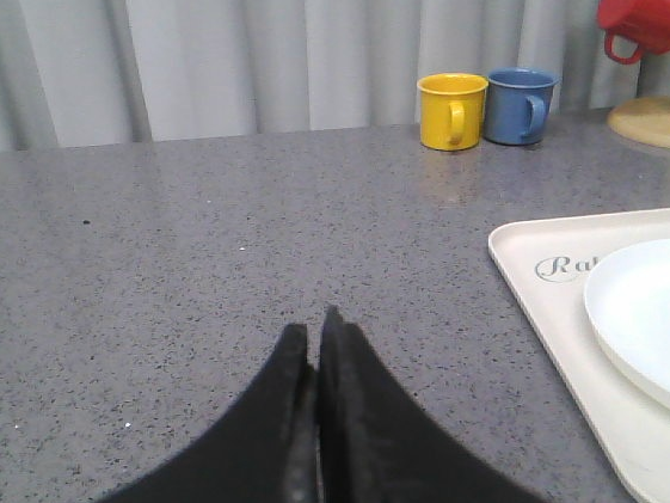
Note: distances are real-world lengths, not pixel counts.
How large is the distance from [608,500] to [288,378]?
0.806ft

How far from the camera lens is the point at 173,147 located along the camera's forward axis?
70.4 cm

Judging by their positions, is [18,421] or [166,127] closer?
[18,421]

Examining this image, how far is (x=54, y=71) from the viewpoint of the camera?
67.2 centimetres

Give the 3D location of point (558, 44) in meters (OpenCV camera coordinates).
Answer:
(0.265, -0.246, 0.698)

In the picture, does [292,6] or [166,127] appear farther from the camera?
[166,127]

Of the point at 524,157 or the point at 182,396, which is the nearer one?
the point at 182,396

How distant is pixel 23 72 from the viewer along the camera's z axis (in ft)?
2.26

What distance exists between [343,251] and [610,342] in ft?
0.69

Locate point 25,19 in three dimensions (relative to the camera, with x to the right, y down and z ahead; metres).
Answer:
(-0.343, -0.257, 0.641)

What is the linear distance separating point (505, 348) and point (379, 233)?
6.51 inches

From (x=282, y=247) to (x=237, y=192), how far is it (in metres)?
0.12

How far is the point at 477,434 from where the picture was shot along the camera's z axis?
1.034 ft

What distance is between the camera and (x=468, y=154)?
0.64m

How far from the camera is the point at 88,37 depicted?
66.0 centimetres

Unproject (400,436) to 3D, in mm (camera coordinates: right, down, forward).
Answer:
(9, 24, 78)

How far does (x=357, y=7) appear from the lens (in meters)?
0.66

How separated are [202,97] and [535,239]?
1.412ft

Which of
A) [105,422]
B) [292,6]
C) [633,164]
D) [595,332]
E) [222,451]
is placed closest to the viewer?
[222,451]

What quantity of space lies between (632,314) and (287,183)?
340 millimetres

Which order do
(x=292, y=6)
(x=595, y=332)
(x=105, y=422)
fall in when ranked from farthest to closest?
(x=292, y=6) → (x=595, y=332) → (x=105, y=422)

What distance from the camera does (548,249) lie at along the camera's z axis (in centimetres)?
46.1

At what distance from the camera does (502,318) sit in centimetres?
39.6
